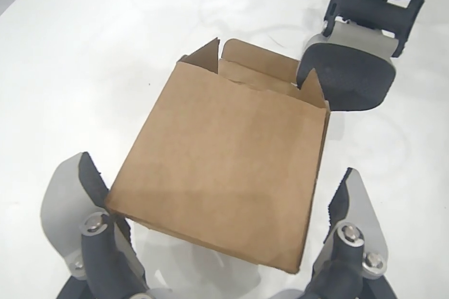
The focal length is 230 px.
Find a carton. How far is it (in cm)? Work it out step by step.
Pixel: (228, 161)
Edge pixels: (147, 118), (317, 176)
Apparent size = √((317 − 147)² + (176 − 118)²) = 180 px
Physical size ≈ 8.0 cm
Depth = focal length × physical size / apparent size = 230 × 8.0 / 180 = 10.2 cm
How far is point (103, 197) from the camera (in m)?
0.089
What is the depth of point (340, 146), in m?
0.204
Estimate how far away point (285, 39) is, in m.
0.247
